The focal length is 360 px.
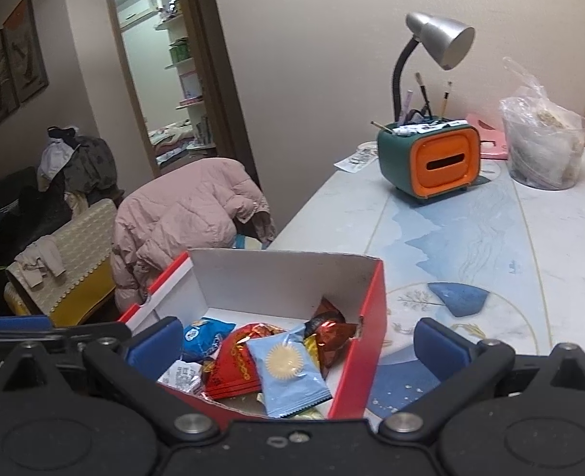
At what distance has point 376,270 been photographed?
14.61 inches

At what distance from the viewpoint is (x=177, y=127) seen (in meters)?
3.975

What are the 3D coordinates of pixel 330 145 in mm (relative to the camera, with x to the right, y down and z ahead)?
(140, -340, 1277)

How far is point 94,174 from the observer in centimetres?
174.1

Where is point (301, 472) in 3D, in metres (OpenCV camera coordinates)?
(0.001, 0.036, 0.046)

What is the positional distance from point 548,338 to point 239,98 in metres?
1.303

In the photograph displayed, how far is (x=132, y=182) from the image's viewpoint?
203.5 centimetres

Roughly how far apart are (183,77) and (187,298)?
3.175m

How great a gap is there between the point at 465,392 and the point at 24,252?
6.093 feet

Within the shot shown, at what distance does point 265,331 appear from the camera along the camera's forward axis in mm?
386

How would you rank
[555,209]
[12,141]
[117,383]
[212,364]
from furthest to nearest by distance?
[12,141] → [555,209] → [212,364] → [117,383]

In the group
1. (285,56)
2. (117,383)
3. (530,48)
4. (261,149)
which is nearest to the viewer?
(117,383)

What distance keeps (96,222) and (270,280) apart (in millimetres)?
1598

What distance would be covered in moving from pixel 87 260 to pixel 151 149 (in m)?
0.872

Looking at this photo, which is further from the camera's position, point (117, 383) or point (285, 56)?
point (285, 56)

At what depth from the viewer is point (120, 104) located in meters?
1.886

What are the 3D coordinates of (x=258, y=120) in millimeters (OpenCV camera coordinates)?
(-137, -462, 1348)

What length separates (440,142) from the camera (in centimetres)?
64.2

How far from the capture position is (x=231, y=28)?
117.4 cm

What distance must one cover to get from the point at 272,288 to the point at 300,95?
37.34 inches

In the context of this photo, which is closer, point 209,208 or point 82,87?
point 209,208

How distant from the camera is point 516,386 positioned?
0.075 meters
